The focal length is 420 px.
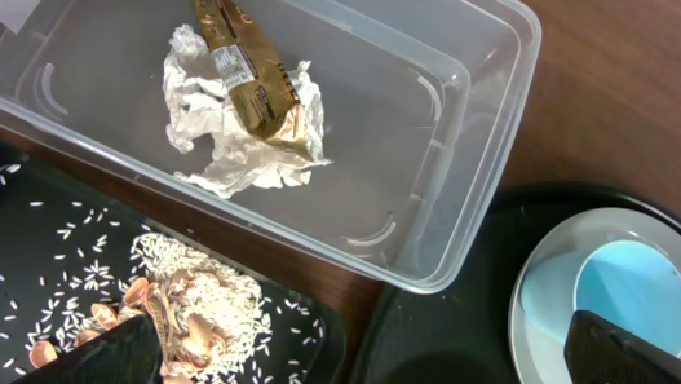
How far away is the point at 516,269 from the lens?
12.80 inches

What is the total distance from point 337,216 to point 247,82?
0.373 ft

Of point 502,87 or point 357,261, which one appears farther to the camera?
point 502,87

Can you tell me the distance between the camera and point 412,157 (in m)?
0.33

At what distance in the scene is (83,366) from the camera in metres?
0.07

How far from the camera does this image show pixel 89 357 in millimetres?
76

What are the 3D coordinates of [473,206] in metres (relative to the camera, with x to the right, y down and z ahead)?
(0.073, 0.008, 0.225)

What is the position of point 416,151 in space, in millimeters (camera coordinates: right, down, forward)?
(61, -32, 332)

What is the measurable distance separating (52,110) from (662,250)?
47.9 cm

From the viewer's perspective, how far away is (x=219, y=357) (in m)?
0.29

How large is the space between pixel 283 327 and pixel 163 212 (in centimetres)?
11.8

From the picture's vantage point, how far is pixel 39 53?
1.019 ft

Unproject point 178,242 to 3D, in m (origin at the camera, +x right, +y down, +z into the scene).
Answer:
(-0.111, 0.035, 0.298)

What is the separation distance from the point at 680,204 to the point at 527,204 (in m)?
0.16

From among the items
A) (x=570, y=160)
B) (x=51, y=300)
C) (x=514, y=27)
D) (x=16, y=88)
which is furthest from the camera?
(x=570, y=160)

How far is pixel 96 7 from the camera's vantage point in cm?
32.3

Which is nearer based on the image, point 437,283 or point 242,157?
point 437,283

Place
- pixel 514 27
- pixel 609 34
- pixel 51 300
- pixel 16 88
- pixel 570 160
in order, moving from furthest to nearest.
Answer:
pixel 609 34 → pixel 570 160 → pixel 16 88 → pixel 51 300 → pixel 514 27

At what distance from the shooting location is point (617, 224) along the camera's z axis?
0.33 m

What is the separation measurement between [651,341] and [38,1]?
45.5cm

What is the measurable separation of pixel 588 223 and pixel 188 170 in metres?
0.31

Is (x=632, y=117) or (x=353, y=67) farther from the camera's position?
(x=632, y=117)

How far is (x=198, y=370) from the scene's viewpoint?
282 millimetres
